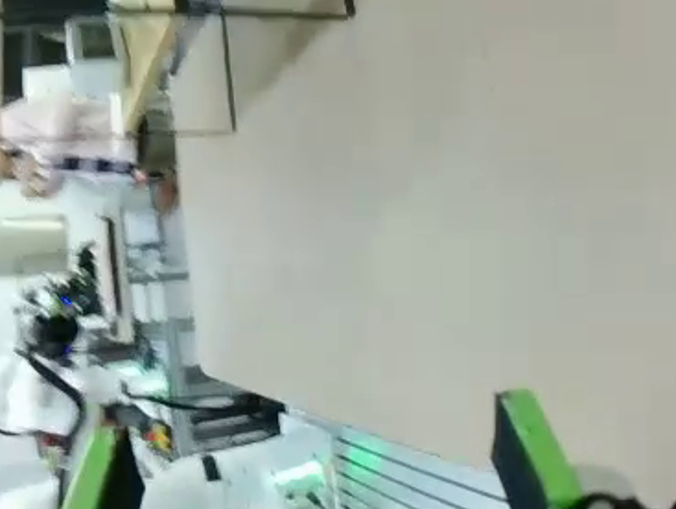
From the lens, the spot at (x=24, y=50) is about 5.618 m away.
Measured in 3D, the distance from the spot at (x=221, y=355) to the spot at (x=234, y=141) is 0.387 m.
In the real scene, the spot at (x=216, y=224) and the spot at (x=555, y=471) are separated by 0.998 m, point to point.
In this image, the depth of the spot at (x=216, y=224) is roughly 1.075 m.
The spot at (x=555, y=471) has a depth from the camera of 0.109 m.
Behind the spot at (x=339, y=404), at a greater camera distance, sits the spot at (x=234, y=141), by 0.250 m.
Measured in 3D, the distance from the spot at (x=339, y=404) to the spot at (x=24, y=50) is 6.131 m.
